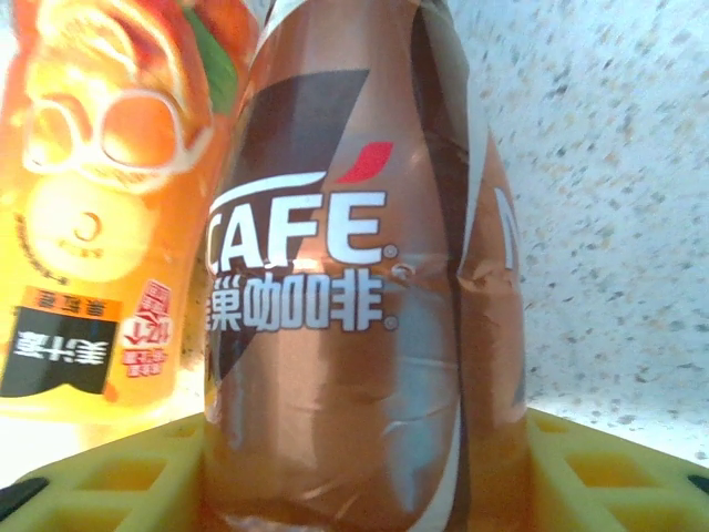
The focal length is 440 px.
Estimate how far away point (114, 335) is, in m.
0.112
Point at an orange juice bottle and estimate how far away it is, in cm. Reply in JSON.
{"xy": [124, 88], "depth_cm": 10.6}
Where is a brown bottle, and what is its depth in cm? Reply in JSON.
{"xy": [366, 387], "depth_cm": 5.9}
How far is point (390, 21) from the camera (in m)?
0.069
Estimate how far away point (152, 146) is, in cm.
11.1
